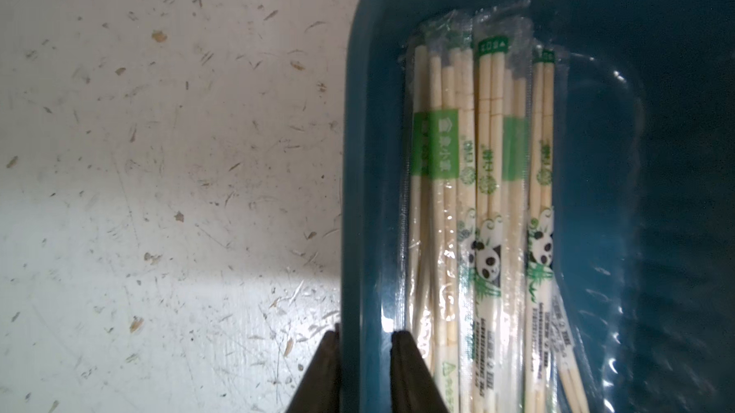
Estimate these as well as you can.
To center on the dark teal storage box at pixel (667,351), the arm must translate right.
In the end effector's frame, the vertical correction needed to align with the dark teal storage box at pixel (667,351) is 0.040 m down.
